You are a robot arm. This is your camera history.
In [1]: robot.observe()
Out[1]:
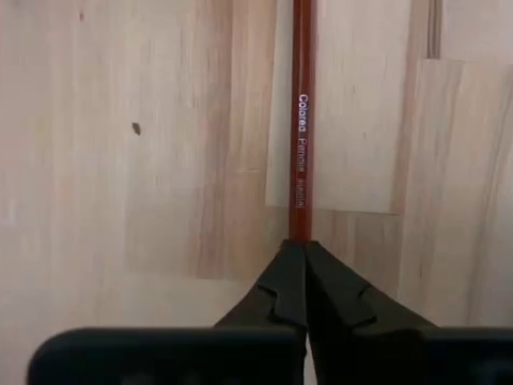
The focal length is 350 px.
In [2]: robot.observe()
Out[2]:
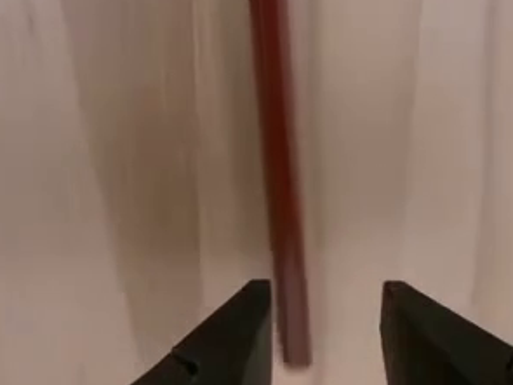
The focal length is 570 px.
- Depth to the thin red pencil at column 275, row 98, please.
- That's 114 millimetres.
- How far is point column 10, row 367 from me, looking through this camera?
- Close to 131 millimetres.
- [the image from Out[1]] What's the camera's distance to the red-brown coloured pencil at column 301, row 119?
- Looks like 106 millimetres.
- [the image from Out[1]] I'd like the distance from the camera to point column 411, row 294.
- About 107 millimetres.
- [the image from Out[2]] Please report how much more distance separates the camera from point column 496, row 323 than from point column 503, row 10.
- The gap is 24 millimetres.
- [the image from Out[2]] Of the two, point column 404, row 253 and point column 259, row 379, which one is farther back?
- Point column 404, row 253 is farther.
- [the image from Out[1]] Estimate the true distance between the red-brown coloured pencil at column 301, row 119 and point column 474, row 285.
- approx 75 millimetres
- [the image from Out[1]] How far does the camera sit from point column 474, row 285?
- About 106 millimetres.
